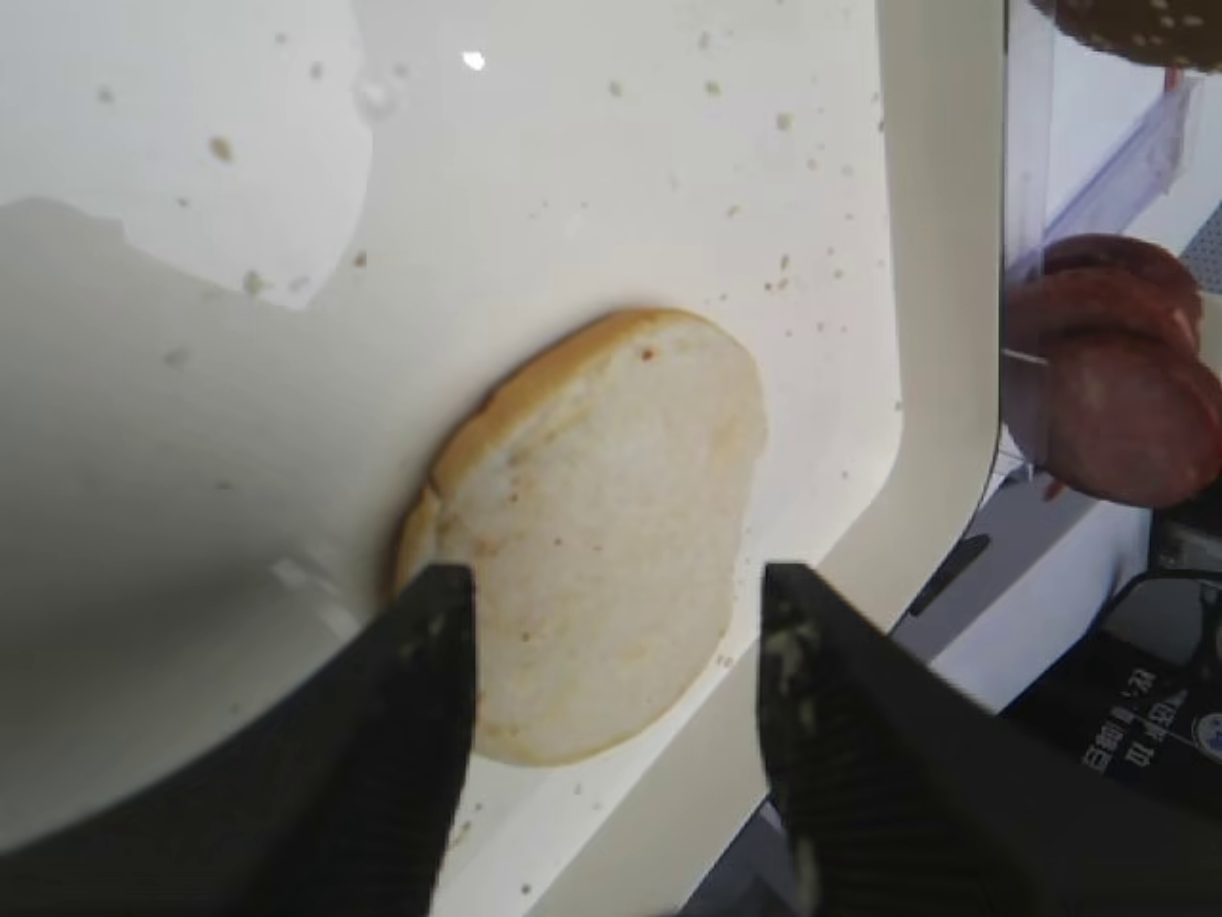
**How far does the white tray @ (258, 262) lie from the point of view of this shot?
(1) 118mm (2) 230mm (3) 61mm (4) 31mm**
(1) 118mm

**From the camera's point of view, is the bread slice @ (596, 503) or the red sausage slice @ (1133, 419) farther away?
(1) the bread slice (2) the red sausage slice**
(2) the red sausage slice

